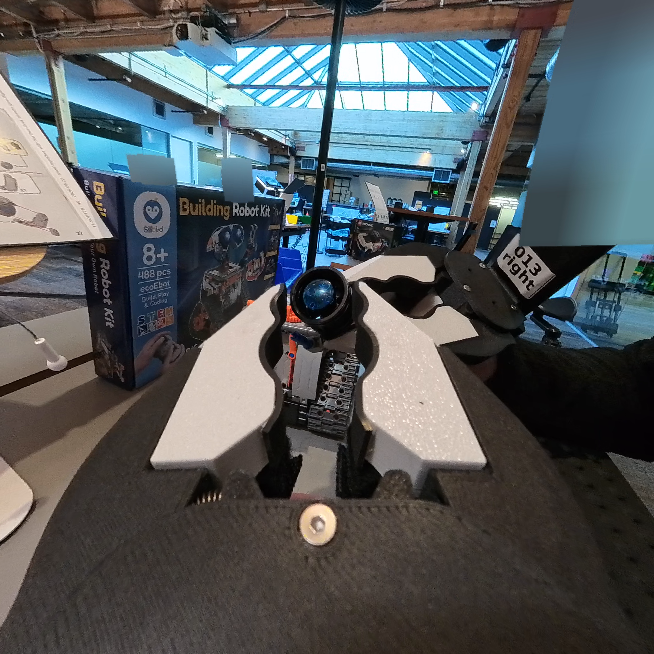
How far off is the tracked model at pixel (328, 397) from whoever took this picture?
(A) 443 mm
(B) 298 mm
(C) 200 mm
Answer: (B)
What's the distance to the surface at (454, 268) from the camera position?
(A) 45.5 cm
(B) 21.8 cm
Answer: (B)
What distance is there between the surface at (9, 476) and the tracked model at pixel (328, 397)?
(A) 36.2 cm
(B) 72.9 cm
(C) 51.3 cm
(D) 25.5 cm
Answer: (D)
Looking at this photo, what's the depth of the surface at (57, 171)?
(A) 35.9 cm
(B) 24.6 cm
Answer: (B)
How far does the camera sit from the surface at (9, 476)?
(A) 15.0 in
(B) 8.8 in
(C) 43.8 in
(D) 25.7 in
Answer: (B)
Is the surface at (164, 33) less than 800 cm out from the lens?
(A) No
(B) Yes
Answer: (B)
